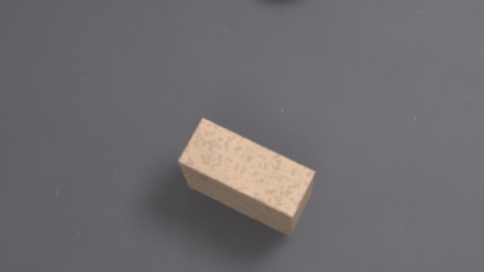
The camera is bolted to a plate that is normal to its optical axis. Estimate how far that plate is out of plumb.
71 deg
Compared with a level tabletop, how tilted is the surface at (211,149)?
0 deg
